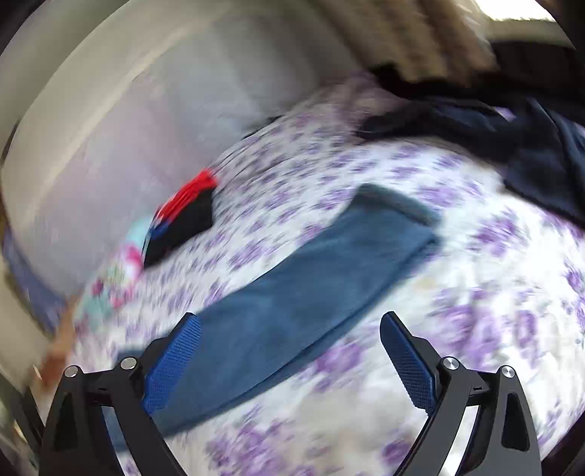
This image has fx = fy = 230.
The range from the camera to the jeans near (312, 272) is 21 cm.
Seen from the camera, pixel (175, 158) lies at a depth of 78 cm.
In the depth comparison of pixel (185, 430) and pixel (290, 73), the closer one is pixel (185, 430).
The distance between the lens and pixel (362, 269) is 18 cm.
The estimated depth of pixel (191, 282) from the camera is 39 cm.
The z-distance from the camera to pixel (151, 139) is 74 cm.
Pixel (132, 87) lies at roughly 64 cm from the camera.
